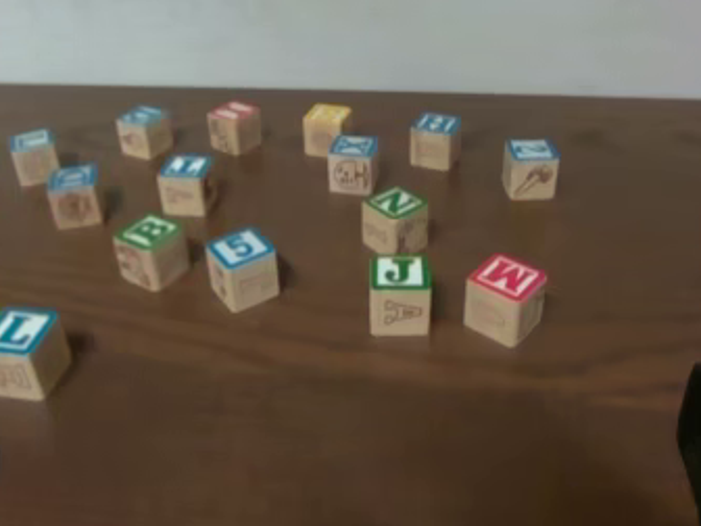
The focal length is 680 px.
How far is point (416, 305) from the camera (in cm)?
33.9
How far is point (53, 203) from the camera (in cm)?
43.8
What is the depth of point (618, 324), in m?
0.349
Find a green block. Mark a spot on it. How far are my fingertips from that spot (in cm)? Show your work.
Where the fingertips would meet: pixel (319, 439), depth ≈ 9.5 cm
Green block: pixel (399, 274), depth ≈ 34.5 cm
Ahead = object depth - fingertip depth = 34.5 - 9.5 = 25.0 cm
Right of the fingertips ≈ 4.0 cm
Down from the fingertips ≈ 0.8 cm
Distance = √(ahead² + right² + down²) = √(25.0² + 4.0² + 0.8²) = 25.3 cm
